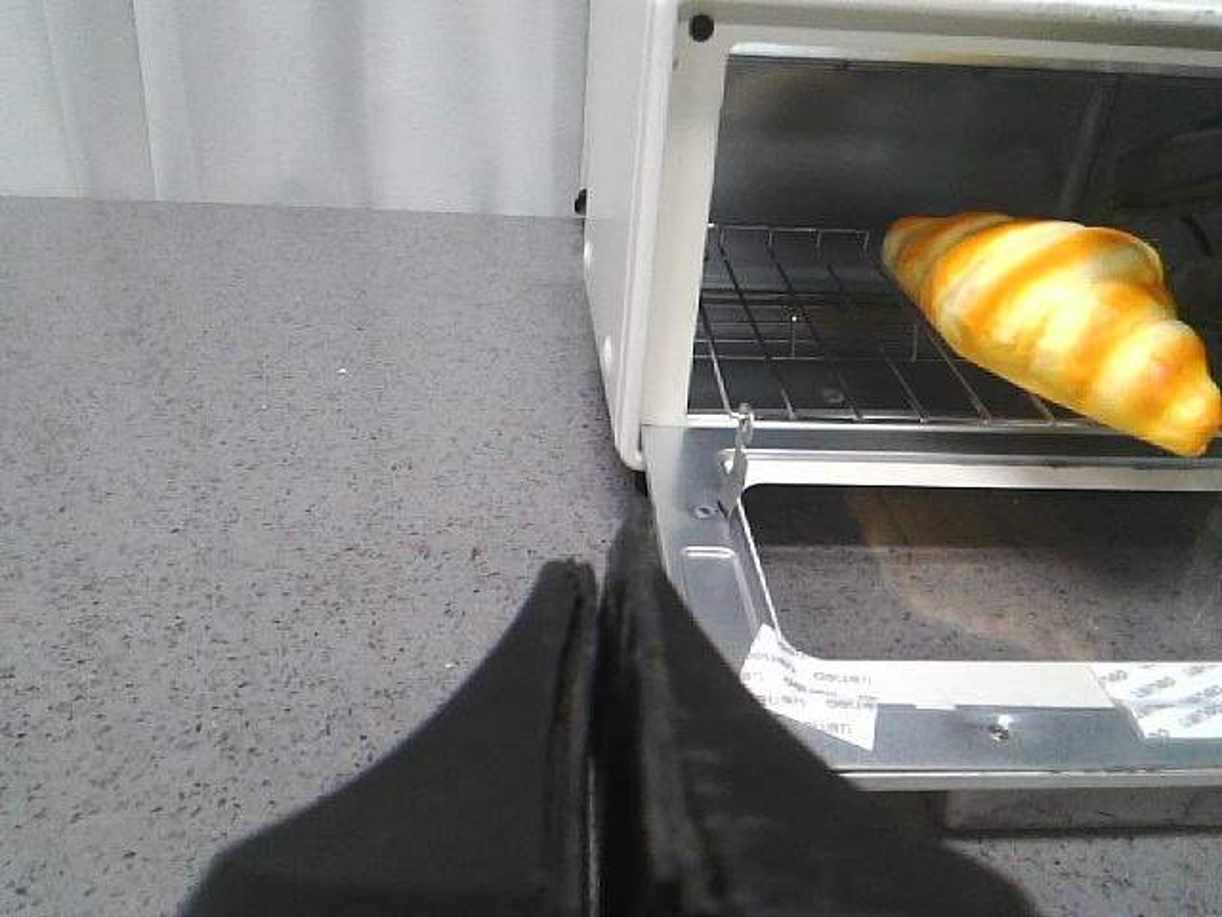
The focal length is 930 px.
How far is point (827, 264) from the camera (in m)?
0.56
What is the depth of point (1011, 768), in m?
0.24
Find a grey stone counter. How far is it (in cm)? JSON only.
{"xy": [289, 440], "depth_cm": 42.3}
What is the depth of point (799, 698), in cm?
25.4
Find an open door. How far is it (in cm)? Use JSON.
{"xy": [917, 677], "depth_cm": 26.8}
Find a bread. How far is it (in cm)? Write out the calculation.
Position in the image: (1051, 316)
Opposite edges: (1027, 391), (1097, 228)
Apparent size = sqrt((1097 - 1027)^2 + (391 - 228)^2) = 177 px
Actual size: about 6.4 cm
Depth = focal length * actual size / apparent size = 930 * 6.4 / 177 = 33.6 cm
